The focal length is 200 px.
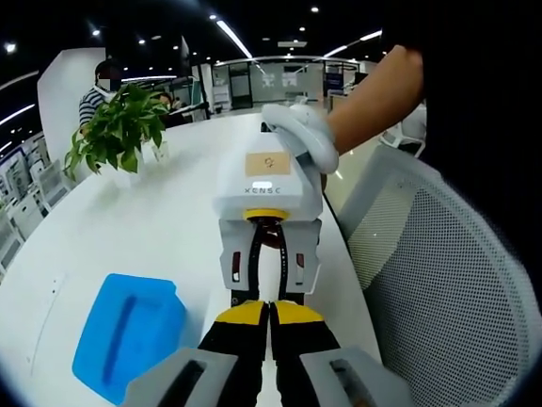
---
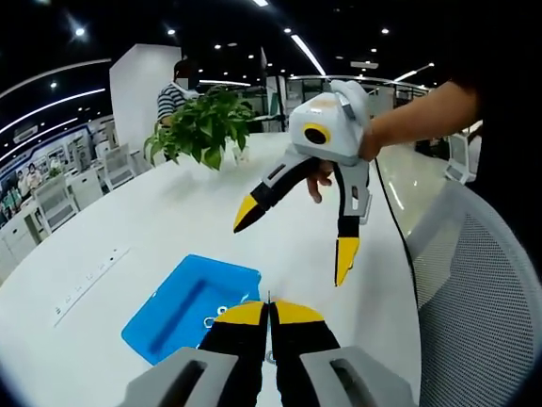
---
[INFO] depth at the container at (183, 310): 9.3 inches
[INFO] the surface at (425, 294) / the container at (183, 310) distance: 16.5 inches
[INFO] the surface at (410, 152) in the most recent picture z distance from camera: 164.4 inches
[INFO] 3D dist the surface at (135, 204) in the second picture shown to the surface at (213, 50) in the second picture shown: 175.3 inches
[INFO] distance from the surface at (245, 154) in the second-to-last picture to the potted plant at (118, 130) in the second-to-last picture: 20.0 inches
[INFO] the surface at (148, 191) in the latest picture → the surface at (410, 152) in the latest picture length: 220.2 inches
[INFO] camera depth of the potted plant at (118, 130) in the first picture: 15.3 inches
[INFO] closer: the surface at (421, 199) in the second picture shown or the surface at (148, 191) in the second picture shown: the surface at (148, 191) in the second picture shown
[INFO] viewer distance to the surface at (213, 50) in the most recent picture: 131.0 inches
